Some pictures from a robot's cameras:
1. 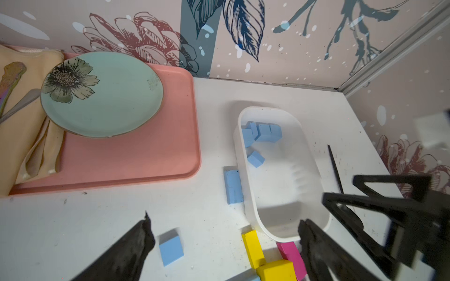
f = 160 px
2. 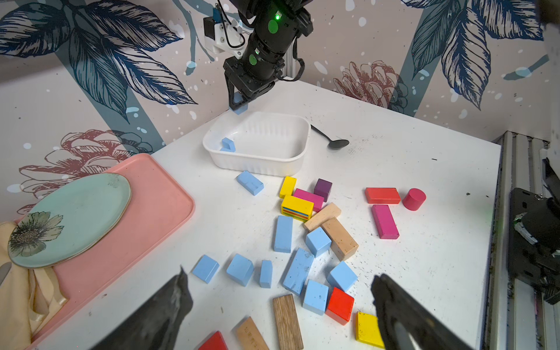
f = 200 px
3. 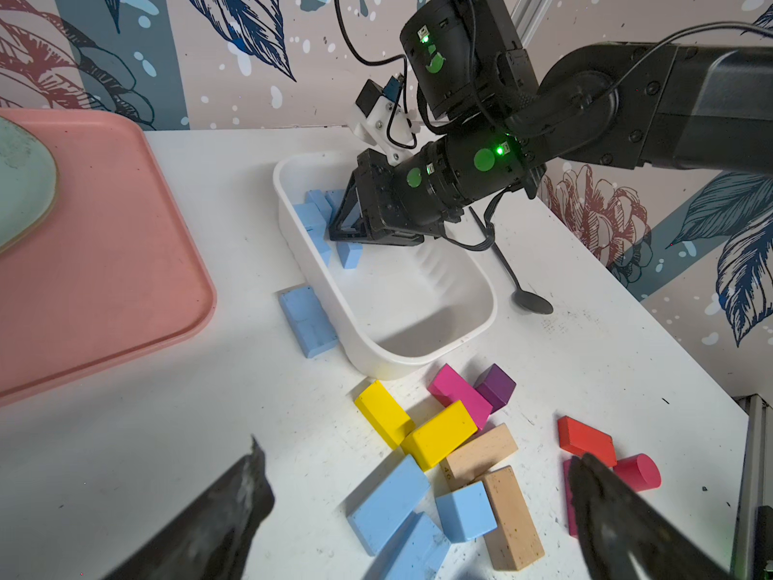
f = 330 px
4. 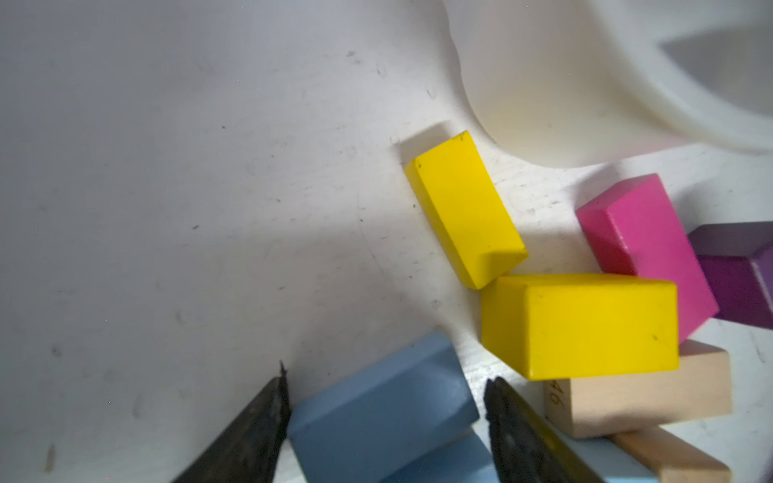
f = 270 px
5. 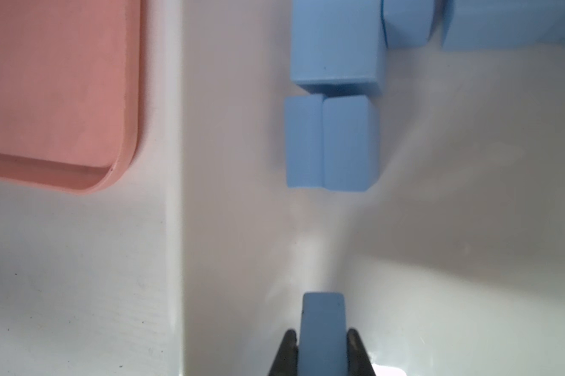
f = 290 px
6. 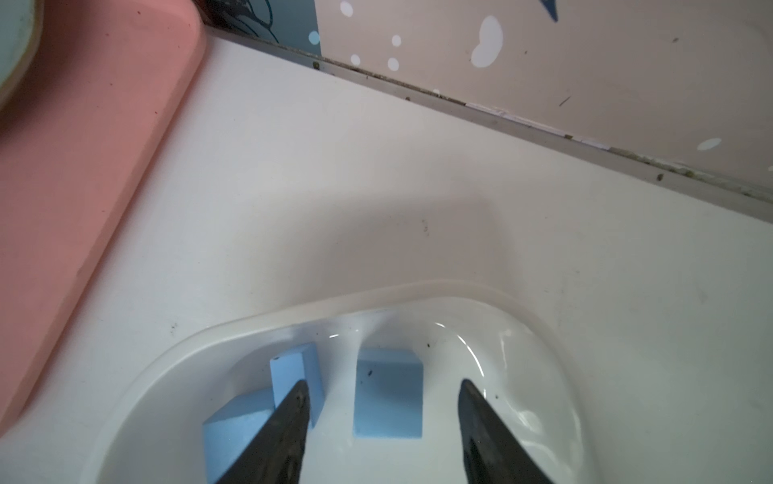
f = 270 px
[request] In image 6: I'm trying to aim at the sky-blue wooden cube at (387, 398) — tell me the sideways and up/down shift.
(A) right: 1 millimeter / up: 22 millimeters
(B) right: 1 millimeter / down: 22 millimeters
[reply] (B)
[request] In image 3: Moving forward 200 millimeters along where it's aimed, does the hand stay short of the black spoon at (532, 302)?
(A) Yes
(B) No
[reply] (A)
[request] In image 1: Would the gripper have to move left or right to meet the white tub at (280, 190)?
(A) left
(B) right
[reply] (B)
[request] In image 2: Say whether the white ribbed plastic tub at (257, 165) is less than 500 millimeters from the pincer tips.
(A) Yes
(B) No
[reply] (A)
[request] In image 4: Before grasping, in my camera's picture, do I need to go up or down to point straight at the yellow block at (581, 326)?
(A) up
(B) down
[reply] (A)
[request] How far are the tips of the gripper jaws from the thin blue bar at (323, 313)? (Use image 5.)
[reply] 9 millimeters.
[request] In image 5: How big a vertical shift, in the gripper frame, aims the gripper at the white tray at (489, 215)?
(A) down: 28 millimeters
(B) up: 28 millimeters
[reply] (B)
